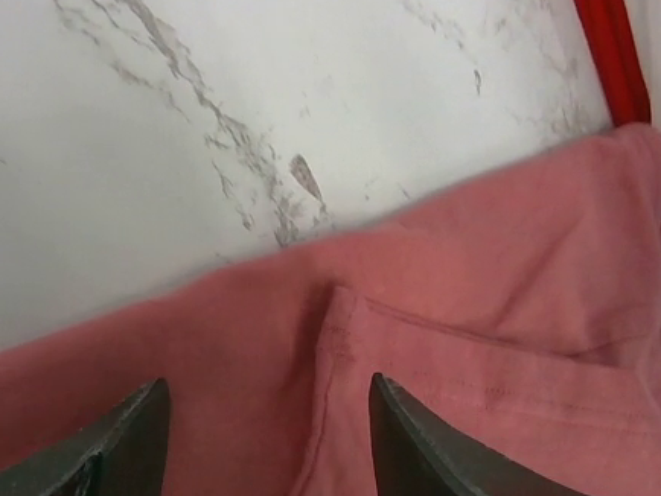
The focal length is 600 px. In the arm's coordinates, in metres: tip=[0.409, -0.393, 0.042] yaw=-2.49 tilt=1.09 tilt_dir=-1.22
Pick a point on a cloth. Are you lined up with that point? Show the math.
Cloth: pixel (506, 298)
Where the gripper would land if lowered straight down: (240, 395)
Gap right in the image ≈ 0.102 m
Gap up in the image ≈ 0.034 m
Image right, in the arm's axes = (cos(yaw), sin(yaw)) = (cos(-2.49), sin(-2.49)) = (-0.795, -0.606)
Image up, in the arm's axes = (-sin(yaw), cos(yaw)) = (0.606, -0.795)
Move = gap right × image right + gap up × image up = 0.102 × (-0.795, -0.606) + 0.034 × (0.606, -0.795) = (-0.060, -0.089) m
New position = tip + move = (0.409, -0.393) + (-0.060, -0.089) = (0.349, -0.482) m
Distance to move = √((-0.060)² + (-0.089)²) = 0.107 m
Lined up (within 0.02 m)? 0.107 ≥ 0.02, so no
